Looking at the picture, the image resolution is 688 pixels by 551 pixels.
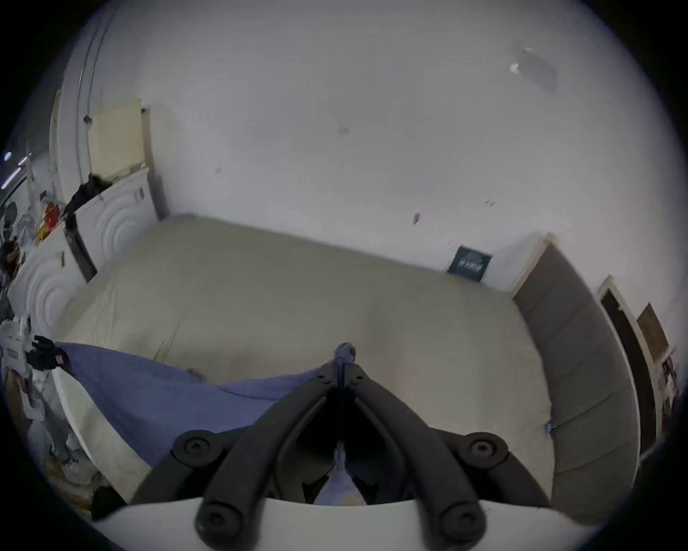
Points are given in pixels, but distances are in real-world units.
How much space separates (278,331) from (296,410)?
0.487 meters

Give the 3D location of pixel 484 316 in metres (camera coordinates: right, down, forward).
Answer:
(0.517, 0.148, 0.629)

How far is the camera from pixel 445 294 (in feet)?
2.328

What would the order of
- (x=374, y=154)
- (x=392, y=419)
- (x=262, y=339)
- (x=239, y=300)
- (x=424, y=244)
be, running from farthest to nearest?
(x=424, y=244)
(x=374, y=154)
(x=239, y=300)
(x=262, y=339)
(x=392, y=419)

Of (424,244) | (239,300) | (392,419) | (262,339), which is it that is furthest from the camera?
(424,244)

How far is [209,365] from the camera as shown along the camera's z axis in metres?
0.402

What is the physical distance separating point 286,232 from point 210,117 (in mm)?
723

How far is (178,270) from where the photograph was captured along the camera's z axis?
630 millimetres

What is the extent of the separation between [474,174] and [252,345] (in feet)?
2.990

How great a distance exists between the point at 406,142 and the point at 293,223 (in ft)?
1.956

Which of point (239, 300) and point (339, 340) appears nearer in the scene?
point (339, 340)

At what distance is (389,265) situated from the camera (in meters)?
0.810

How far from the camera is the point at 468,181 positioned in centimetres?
61.6

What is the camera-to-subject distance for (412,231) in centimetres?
80.2

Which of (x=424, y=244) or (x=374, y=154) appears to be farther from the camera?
(x=424, y=244)

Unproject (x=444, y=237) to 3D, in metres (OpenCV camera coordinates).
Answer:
(0.422, -0.161, 0.779)

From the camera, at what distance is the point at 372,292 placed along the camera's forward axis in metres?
0.673

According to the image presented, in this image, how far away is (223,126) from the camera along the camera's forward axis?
66.0 centimetres

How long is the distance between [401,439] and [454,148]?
806mm

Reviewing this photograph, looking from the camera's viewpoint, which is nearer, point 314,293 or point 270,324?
point 270,324

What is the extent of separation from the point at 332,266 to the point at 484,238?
0.653 metres

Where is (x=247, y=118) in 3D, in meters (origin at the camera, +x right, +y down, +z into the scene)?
(-0.411, -0.668, 0.633)

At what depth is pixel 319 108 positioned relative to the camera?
1.894 feet
